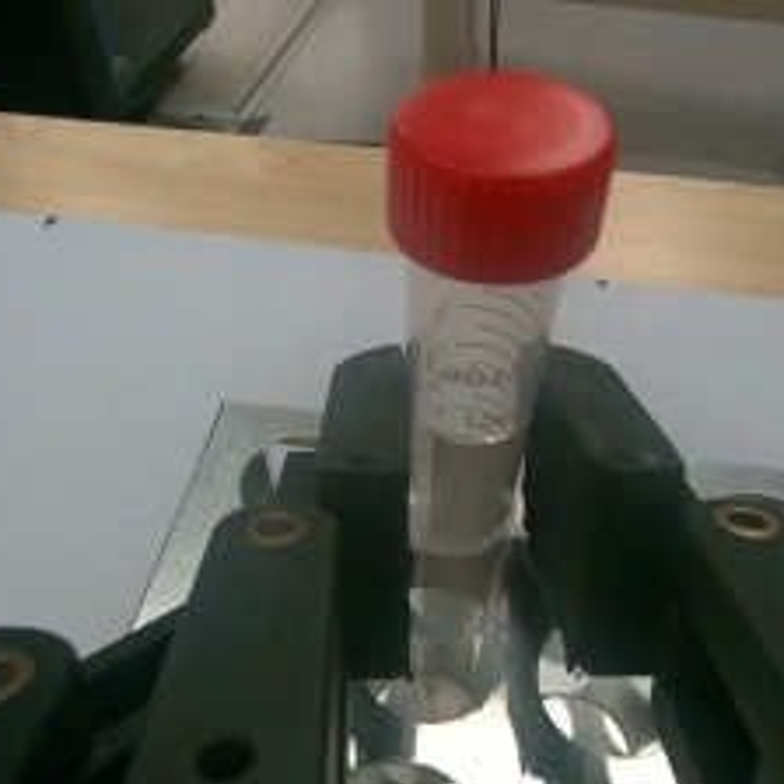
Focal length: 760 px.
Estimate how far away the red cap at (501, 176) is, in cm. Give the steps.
Physical size: about 1.7 cm
Edges: (390, 176), (607, 176)
Size in the image = 607 - 390 = 217 px
Distance = focal length * physical size / size in the image = 760 * 1.7 / 217 = 6.0 cm
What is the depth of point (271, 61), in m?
1.82
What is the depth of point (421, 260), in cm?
6.5
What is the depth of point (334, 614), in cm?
6.2
